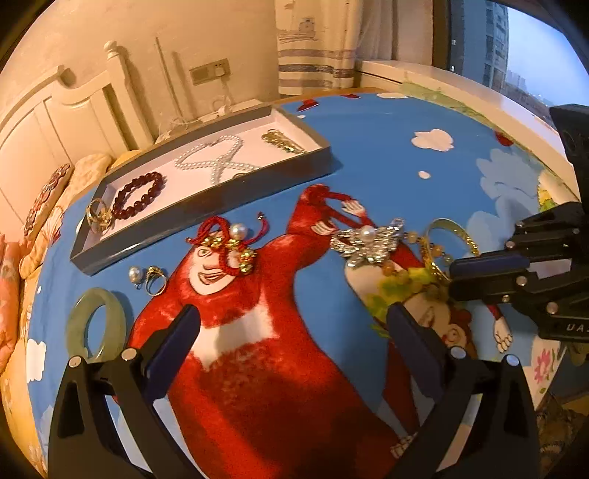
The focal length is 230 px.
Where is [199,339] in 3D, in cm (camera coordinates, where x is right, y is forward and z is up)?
(-6.1, 12.9, -6.3)

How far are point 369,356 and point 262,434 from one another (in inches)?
2.98

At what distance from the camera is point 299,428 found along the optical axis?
9.1 cm

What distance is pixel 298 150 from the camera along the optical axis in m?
0.243

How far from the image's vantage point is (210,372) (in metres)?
0.115

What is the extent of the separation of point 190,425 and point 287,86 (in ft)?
2.970

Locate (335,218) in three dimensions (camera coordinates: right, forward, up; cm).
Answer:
(3.4, 18.1, 1.9)

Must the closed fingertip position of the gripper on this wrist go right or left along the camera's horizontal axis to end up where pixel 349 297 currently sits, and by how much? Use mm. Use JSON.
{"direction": "right", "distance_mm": 36}

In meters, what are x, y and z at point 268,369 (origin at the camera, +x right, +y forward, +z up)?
(-0.014, 0.115, -0.072)

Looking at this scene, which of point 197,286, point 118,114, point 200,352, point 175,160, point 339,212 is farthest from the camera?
point 118,114

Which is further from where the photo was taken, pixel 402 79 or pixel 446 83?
pixel 402 79

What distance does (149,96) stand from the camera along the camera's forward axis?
0.704 metres

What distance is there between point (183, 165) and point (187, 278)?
0.567 ft

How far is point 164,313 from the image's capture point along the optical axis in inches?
5.61

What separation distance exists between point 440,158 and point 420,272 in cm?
17.8

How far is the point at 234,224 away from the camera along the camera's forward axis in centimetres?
17.3

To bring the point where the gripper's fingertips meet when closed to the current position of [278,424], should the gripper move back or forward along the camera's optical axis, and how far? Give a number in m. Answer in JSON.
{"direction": "back", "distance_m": 0.037}

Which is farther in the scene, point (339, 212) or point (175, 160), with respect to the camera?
point (175, 160)

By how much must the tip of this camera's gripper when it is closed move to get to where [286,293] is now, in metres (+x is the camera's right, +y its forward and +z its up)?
(-0.004, 0.015, 0.001)

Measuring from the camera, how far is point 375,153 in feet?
0.781

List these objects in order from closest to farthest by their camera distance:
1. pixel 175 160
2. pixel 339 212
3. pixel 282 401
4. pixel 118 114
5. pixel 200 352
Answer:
1. pixel 282 401
2. pixel 200 352
3. pixel 339 212
4. pixel 175 160
5. pixel 118 114

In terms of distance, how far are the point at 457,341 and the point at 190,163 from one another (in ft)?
1.063

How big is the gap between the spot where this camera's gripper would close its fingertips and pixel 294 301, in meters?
0.011

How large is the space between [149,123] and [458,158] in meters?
1.142

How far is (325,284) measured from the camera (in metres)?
0.146

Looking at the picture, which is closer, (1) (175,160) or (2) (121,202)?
(2) (121,202)

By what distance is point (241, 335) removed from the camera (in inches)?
5.08
